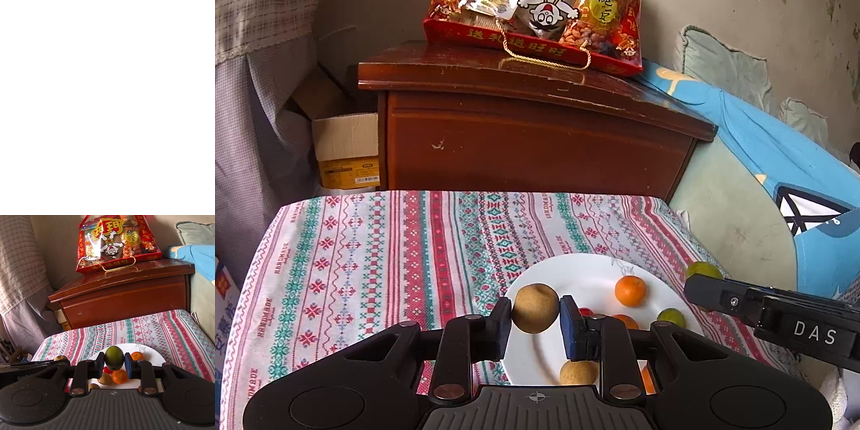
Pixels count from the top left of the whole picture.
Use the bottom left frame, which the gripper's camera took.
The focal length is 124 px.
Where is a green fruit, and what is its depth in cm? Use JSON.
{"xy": [114, 359], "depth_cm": 13.3}
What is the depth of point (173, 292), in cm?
34.3
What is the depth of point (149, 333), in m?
0.34
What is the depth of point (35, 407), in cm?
3.8
